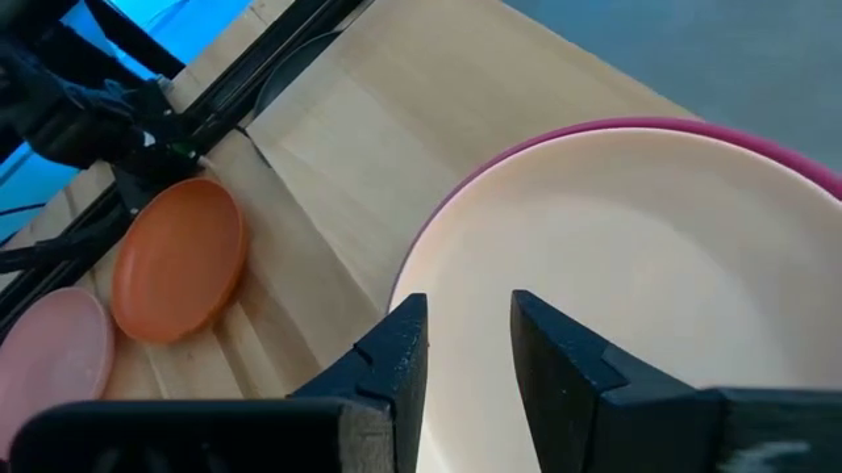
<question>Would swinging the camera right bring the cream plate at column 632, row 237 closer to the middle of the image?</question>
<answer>Yes</answer>
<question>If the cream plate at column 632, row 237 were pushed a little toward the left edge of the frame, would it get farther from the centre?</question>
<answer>No</answer>
